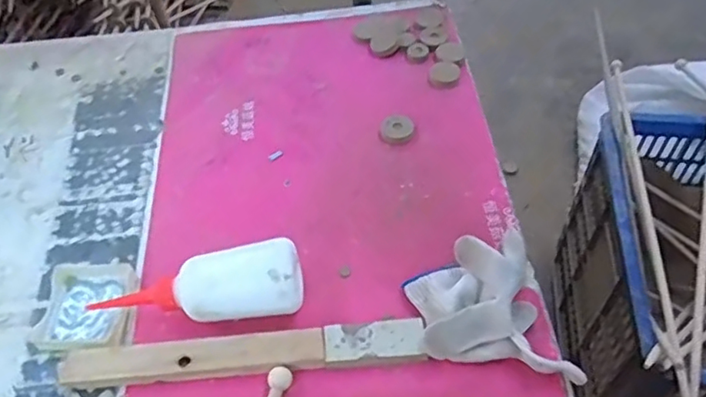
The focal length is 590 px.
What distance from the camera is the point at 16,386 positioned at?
48.1cm

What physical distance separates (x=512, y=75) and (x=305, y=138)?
39.63 inches

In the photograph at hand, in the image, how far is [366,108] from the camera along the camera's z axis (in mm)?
647

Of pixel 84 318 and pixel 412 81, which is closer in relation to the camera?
pixel 84 318

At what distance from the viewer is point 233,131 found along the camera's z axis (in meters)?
0.644

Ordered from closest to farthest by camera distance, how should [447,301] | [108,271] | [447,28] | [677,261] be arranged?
[447,301] → [108,271] → [447,28] → [677,261]

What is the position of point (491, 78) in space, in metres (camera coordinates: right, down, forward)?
(0.344, -0.300, 1.465)

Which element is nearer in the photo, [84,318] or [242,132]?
[84,318]

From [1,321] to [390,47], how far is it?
48.9 centimetres

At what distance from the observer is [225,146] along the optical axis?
63.2 centimetres

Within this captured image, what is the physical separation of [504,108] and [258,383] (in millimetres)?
1119

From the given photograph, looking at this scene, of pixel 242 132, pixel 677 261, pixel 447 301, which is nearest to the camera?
pixel 447 301

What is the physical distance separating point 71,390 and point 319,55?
1.438ft

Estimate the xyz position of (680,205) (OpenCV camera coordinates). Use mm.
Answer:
(567, 13, 1020)

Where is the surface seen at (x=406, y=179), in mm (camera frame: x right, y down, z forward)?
(54, -19, 594)

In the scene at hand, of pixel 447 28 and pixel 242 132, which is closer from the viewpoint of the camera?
pixel 242 132

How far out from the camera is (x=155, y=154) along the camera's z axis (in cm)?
62.9

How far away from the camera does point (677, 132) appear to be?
95.9 centimetres

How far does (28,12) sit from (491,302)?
1170mm

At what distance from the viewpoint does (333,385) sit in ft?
1.535

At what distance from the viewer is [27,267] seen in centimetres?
55.0

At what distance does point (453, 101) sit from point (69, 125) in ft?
1.412

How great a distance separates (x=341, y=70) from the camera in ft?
2.236
